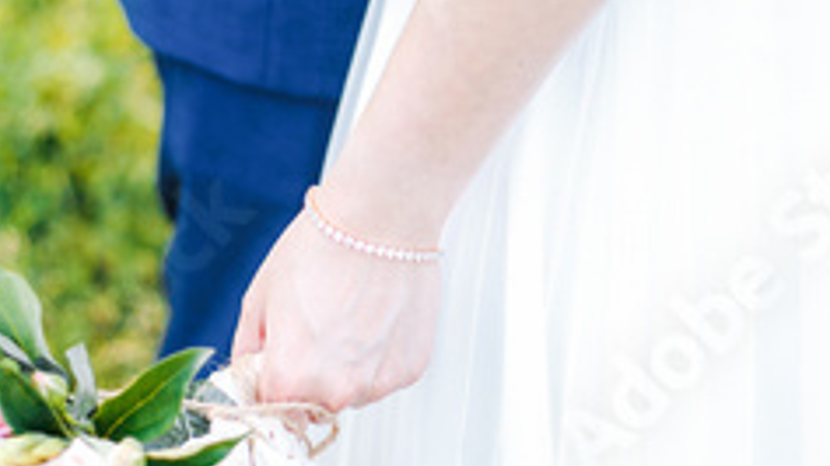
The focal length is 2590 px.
viewer distance to the navy trousers: 152 cm
Euclidean the pearl bracelet at pixel [369, 247]–the surface at [474, 404]: 14 cm
camera-to-pearl bracelet distance: 115 cm
the surface at [604, 127] depth (from camera): 120 cm
range to the surface at [400, 180]: 113 cm
the surface at [474, 404] camera range: 126 cm
